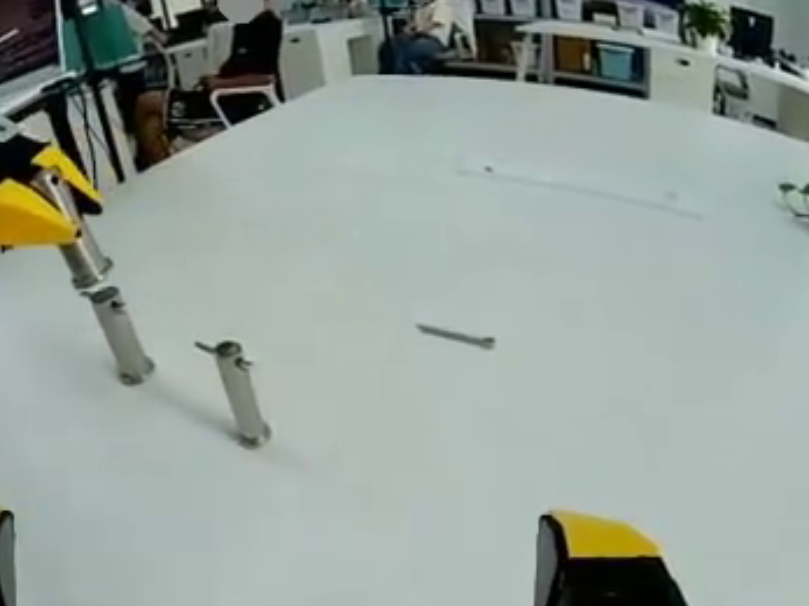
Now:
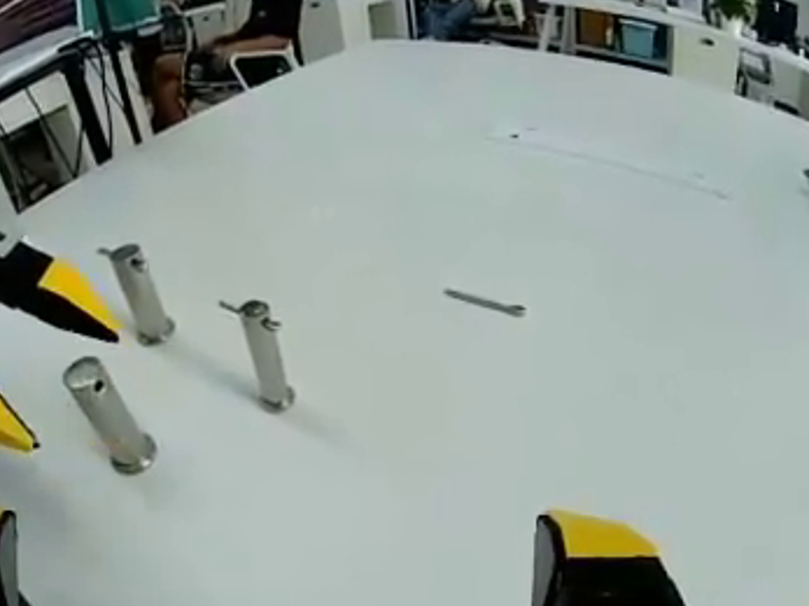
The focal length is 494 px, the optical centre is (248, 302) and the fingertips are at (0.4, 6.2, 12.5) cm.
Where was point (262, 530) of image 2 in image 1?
[240, 563]
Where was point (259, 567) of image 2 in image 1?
[239, 598]
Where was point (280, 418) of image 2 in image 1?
[258, 454]
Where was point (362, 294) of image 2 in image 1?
[336, 331]
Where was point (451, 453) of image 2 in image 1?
[424, 482]
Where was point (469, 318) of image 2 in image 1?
[442, 350]
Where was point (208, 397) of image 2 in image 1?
[186, 435]
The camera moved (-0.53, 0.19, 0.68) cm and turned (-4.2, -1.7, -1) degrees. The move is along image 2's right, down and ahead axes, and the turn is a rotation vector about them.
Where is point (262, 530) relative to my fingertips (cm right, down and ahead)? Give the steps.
Same point in image 1: (240, 563)
Lens distortion: too large to triangulate
Estimated depth ≈ 19.8 cm
Right of the camera ≈ 0.6 cm
Down from the camera ≈ 9.9 cm
From the fingertips = (right, down, depth) - fingertips = (0.6, 9.9, 19.8) - (0.4, 6.2, 12.5) = (0.2, 3.7, 7.3) cm
Between the fingers? no
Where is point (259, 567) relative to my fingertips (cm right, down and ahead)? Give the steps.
Same point in image 1: (239, 598)
Lens distortion: too large to triangulate
Estimated depth ≈ 18.4 cm
Right of the camera ≈ 0.5 cm
Down from the camera ≈ 11.0 cm
From the fingertips = (right, down, depth) - fingertips = (0.5, 11.0, 18.4) - (0.4, 6.2, 12.5) = (0.1, 4.8, 5.9) cm
Between the fingers? no
